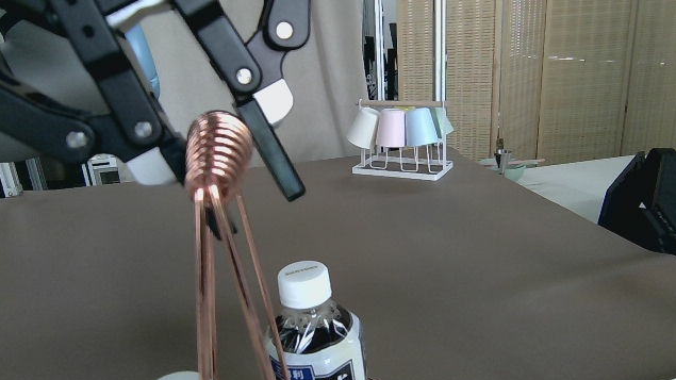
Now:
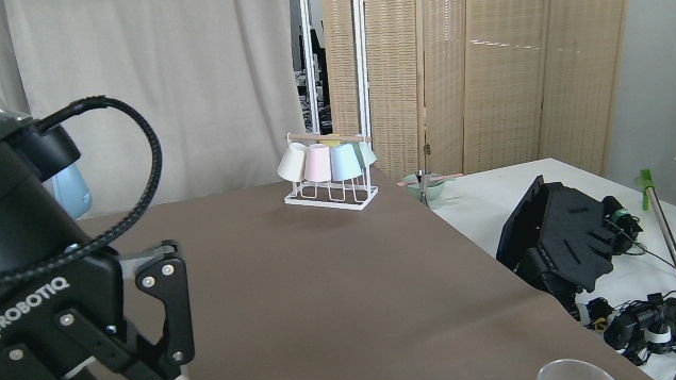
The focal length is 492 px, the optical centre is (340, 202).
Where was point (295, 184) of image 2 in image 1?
[364, 156]
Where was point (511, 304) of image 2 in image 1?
[624, 265]
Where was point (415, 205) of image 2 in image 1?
[496, 178]
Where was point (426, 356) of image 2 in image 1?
[525, 306]
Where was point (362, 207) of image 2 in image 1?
[436, 177]
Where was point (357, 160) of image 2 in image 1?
[433, 125]
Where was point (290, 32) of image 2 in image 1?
[361, 20]
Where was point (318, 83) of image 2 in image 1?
[387, 78]
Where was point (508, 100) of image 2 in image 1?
[588, 102]
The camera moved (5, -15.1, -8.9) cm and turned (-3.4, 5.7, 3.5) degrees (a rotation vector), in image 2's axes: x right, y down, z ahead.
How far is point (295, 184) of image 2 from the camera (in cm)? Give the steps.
Match in image 1: (364, 156)
Lens distortion: small
Without the rotation = (364, 156) rotated by (3.4, -5.7, -3.5) degrees = (311, 126)
Disparity in y = 126 - 184 = -58 px
Pixels from centre = 126 - 202 = -76 px
Depth = (focal length * move down - pixels from centre * move ahead) / disparity = (492 * (-15.1) - (-76) * (-8.9)) / (-58) = (-7429.2 - 676.4) / (-58) = -8105.6 / (-58) = 139.8 cm
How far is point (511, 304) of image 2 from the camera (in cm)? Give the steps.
Match in image 1: (624, 265)
Lens distortion: small
Without the rotation = (624, 265) rotated by (3.4, -5.7, -3.5) degrees = (563, 218)
Disparity in y = 218 - 304 = -86 px
Pixels from centre = 218 - 202 = 16 px
Depth = (focal length * move down - pixels from centre * move ahead) / disparity = (492 * (-15.1) - 16 * (-8.9)) / (-86) = (-7429.2 - (-142.4)) / (-86) = -7286.8 / (-86) = 84.7 cm
